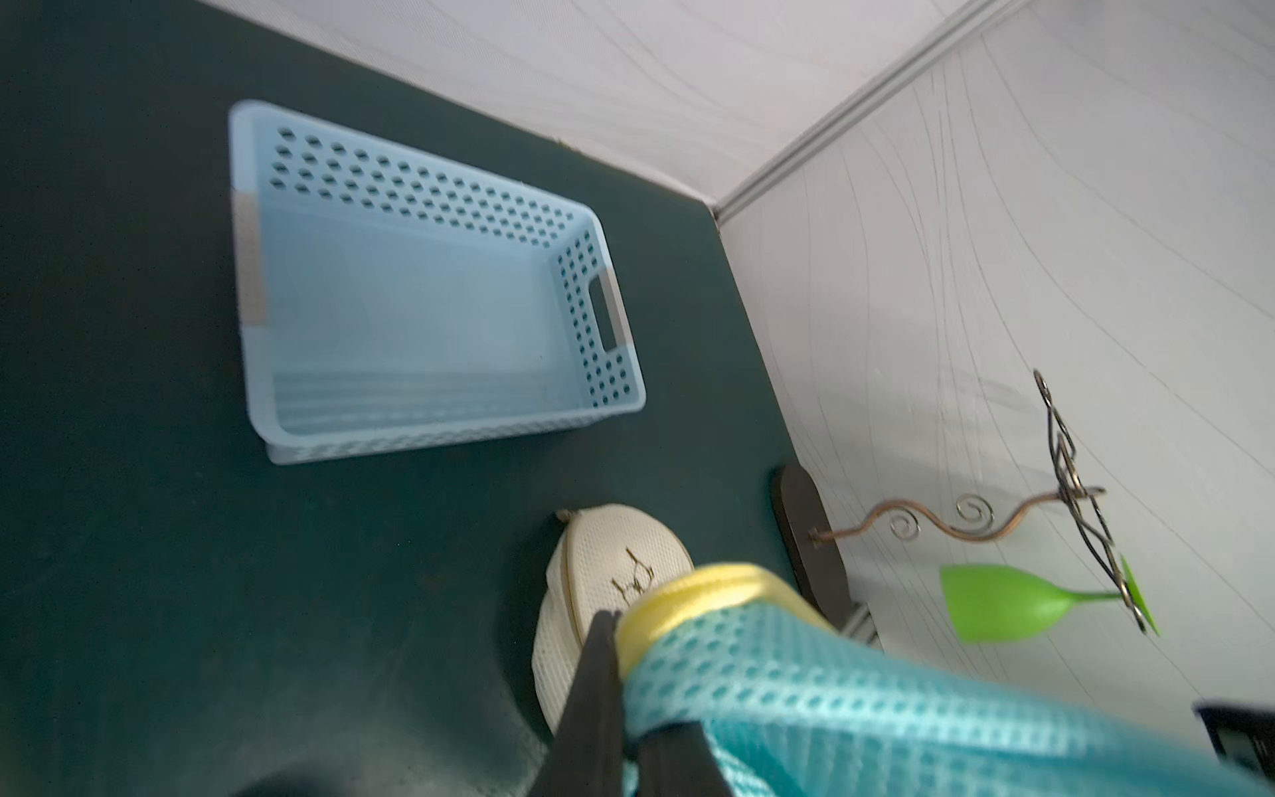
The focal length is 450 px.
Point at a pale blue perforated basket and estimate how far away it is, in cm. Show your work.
Pixel: (418, 272)
Edges: (237, 285), (604, 243)
Span in the image = sqrt((604 - 237)**2 + (285 - 243)**2) = 369 px
Actual span ~ 30.1 cm
Depth = focal length * actual span / span in the image = 450 * 30.1 / 369 = 36.7 cm
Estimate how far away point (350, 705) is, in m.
0.28
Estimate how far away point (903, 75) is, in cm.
68.0
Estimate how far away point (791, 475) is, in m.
0.69
